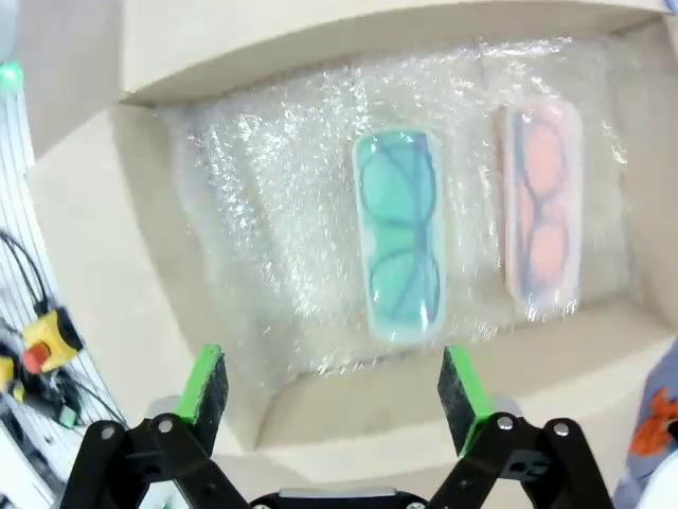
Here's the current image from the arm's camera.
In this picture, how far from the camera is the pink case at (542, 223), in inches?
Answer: 10.1 inches
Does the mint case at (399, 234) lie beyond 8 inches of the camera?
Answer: yes
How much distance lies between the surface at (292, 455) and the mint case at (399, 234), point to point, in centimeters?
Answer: 17.7 centimeters
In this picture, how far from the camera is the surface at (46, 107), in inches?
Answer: 10.7 inches
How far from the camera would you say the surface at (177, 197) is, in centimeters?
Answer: 22.7 centimeters
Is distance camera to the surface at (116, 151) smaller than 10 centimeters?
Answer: no
